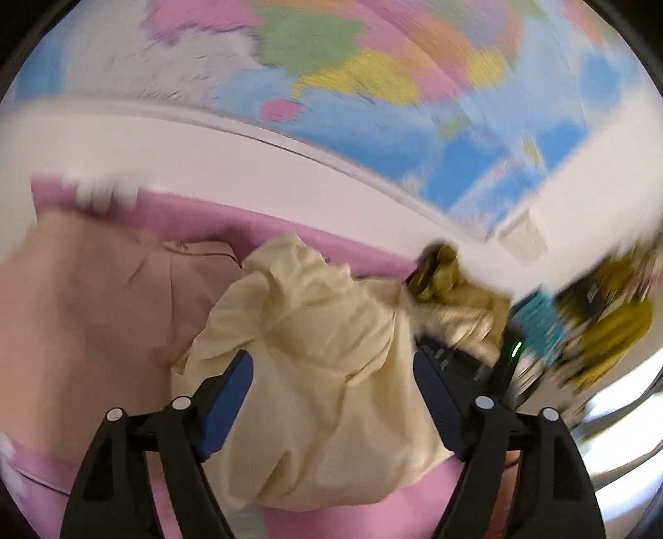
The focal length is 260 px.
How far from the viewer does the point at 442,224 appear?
39.9 centimetres

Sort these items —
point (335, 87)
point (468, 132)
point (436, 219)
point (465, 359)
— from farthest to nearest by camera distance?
point (436, 219), point (465, 359), point (468, 132), point (335, 87)

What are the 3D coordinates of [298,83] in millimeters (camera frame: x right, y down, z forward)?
(-33, -194, 190)

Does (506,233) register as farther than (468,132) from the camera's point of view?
Yes

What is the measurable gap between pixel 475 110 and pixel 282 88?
22.5 cm

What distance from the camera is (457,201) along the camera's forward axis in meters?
0.355

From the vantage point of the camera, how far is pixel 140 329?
169 millimetres

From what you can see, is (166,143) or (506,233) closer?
(166,143)

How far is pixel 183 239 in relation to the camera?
0.281 metres

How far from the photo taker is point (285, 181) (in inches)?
11.53

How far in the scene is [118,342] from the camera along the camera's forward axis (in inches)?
5.99

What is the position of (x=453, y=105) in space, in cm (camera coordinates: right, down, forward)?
(14.1, -20.6, 21.6)

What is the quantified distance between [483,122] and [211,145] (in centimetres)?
33.0

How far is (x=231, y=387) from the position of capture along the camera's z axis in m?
0.086

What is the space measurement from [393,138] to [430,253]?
256 mm

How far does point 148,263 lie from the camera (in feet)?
0.679

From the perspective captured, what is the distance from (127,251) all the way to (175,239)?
8.1cm
